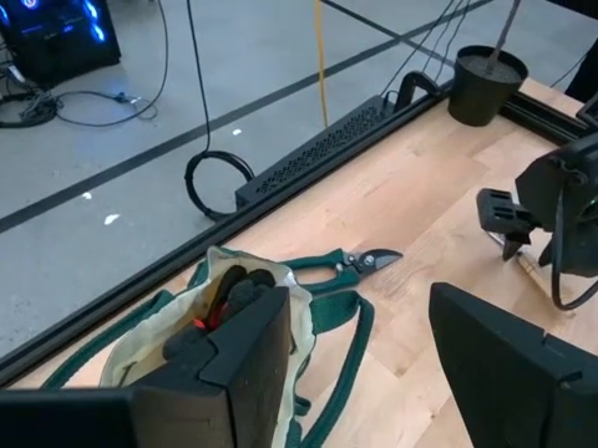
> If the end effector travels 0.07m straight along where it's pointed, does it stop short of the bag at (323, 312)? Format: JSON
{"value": true}
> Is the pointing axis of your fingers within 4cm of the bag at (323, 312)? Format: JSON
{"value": false}
